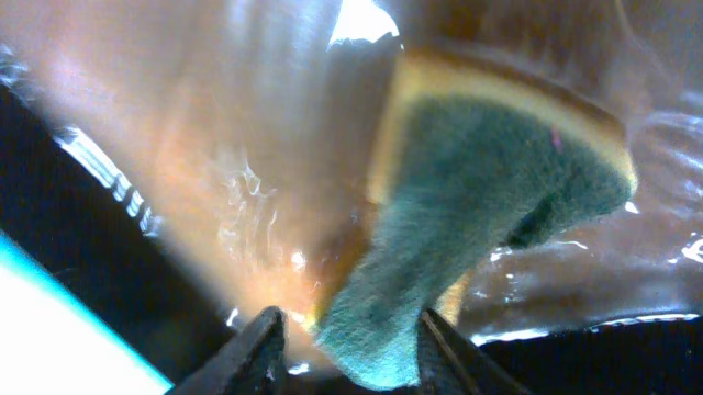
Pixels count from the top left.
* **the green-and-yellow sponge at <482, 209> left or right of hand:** Right
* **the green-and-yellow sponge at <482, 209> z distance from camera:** 0.085 metres
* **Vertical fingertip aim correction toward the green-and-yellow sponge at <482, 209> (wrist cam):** Up
